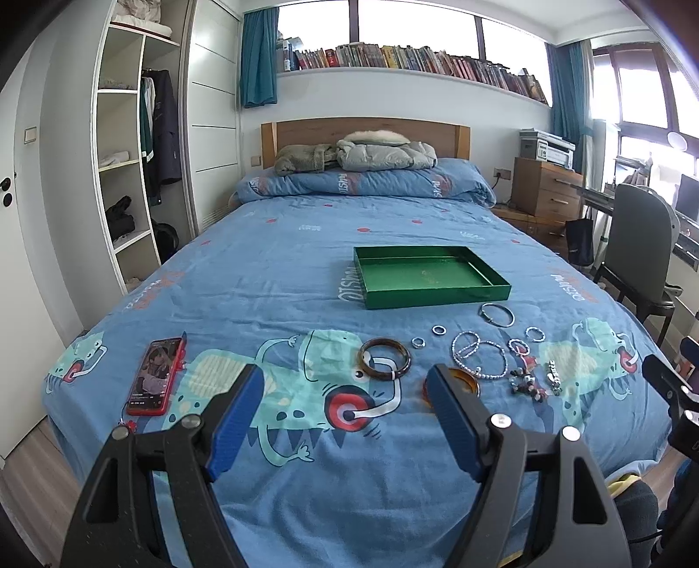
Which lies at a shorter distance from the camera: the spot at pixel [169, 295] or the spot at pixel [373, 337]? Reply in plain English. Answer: When the spot at pixel [169, 295] and the spot at pixel [373, 337] are compared by distance to the camera, the closer is the spot at pixel [373, 337].
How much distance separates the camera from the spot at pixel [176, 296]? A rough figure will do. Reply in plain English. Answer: The spot at pixel [176, 296] sits 0.53 m from the camera.
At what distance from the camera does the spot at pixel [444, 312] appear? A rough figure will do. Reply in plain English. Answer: The spot at pixel [444, 312] is at a depth of 0.45 m.
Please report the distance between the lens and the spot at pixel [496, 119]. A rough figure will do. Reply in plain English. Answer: The distance between the lens and the spot at pixel [496, 119] is 1.55 m.
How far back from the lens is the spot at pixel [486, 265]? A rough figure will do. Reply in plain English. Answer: Looking through the camera, the spot at pixel [486, 265] is about 0.56 m away.
